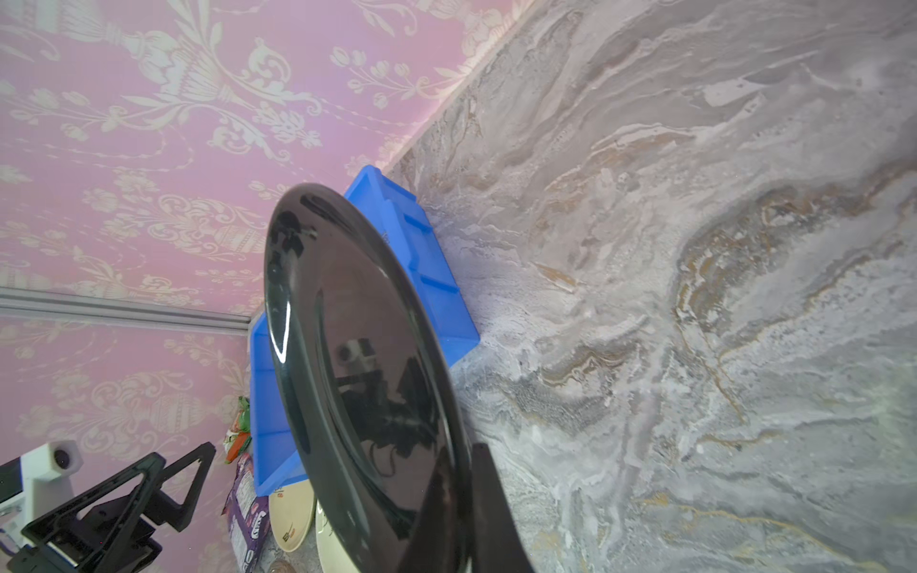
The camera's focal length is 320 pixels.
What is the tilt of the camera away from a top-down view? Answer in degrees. 42°
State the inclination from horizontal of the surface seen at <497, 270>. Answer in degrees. 0°
